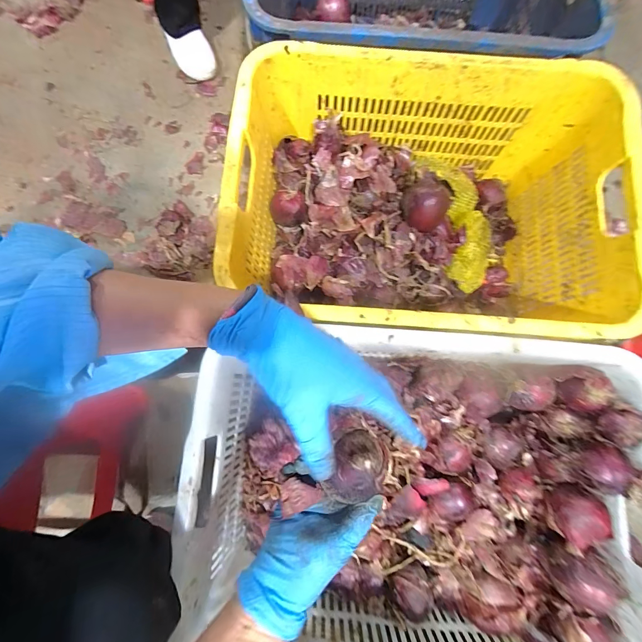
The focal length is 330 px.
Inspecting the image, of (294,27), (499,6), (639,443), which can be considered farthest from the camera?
(499,6)

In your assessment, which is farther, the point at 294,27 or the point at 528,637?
the point at 294,27

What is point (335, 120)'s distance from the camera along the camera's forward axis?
62.2cm

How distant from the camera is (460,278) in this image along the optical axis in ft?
2.178

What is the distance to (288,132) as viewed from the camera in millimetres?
660

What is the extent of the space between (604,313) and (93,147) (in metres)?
1.135

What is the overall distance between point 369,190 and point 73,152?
766 millimetres

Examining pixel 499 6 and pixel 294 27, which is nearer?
pixel 294 27

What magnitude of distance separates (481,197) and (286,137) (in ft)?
1.390

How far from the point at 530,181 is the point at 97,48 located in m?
1.118

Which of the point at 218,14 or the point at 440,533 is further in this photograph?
the point at 218,14

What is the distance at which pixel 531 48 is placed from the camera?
20.44 inches

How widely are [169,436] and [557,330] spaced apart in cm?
73.7

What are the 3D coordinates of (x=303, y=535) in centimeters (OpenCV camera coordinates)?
(-1.6, 19.5, 29.9)

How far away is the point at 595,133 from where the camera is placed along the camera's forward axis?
54.2cm

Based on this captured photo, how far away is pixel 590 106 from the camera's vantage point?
550 millimetres

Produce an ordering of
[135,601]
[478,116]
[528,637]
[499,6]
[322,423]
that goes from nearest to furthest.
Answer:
[322,423]
[135,601]
[528,637]
[478,116]
[499,6]

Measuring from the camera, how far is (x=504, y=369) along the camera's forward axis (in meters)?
0.507

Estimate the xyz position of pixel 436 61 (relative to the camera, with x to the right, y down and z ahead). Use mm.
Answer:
(182, -410, 520)

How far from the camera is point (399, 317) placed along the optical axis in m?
0.438

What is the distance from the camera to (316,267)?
0.632m

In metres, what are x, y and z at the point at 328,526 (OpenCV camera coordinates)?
(0.007, 0.189, 0.302)

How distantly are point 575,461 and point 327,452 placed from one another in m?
0.411
